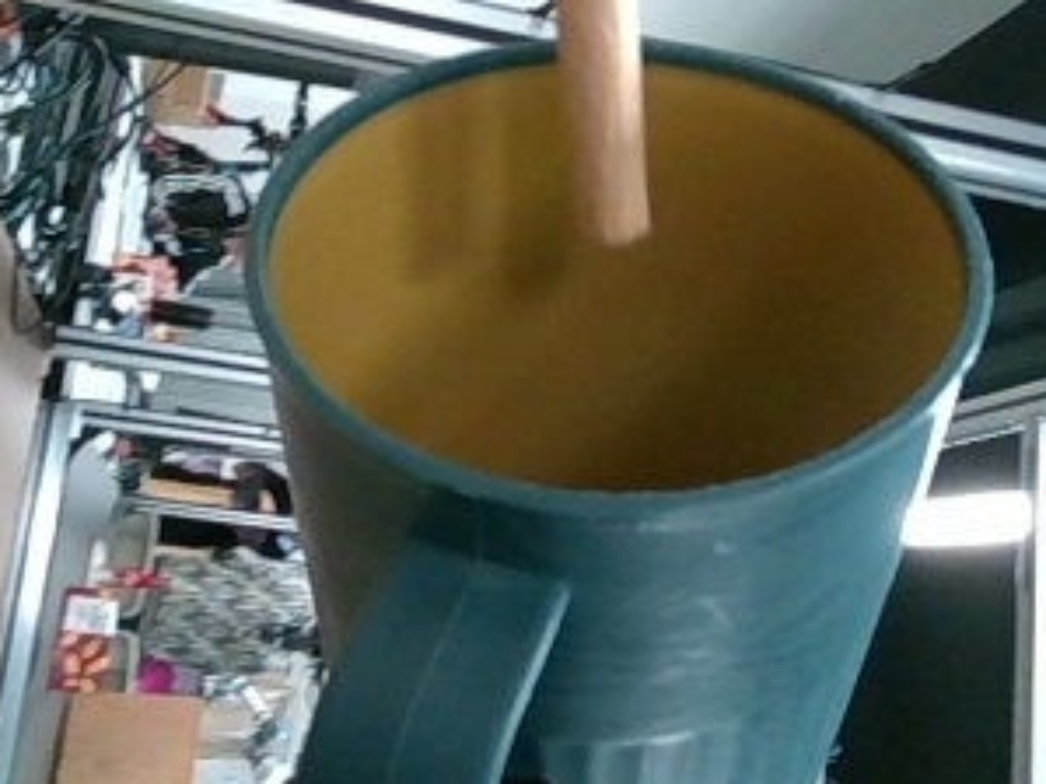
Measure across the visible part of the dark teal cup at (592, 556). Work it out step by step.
Physical size ≈ 6.3 cm
Edges: (317, 584), (901, 526)
Size in pixels = √((901 − 317)² + (584 − 526)²) = 587 px
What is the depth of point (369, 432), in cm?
12.7
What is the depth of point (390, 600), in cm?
12.6
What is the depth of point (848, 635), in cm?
14.6
